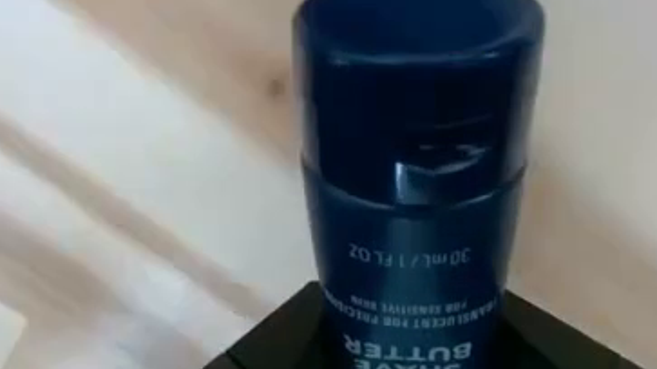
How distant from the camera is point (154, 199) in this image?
6.34 inches

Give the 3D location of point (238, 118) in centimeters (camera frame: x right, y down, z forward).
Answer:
(-2.3, -1.6, 14.9)

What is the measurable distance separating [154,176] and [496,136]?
11.3cm

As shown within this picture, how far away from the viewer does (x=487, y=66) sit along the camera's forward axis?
6.2 centimetres

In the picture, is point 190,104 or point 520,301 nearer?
point 520,301

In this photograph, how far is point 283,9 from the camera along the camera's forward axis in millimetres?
138

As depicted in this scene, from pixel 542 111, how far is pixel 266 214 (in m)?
0.074

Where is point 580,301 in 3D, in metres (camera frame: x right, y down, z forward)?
(0.066, 0.031, 0.151)

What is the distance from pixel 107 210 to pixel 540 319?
0.123m

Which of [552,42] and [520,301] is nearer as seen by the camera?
[520,301]

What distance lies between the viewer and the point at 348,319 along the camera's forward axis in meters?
0.081

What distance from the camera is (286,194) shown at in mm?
154

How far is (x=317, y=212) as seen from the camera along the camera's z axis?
7.8cm

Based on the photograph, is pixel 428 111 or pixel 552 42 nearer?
pixel 428 111

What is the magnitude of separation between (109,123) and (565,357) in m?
0.126

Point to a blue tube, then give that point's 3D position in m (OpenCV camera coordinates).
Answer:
(415, 194), at (0.010, 0.001, 0.068)

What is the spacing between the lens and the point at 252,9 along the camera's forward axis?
0.139 m

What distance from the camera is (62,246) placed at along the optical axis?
172 millimetres
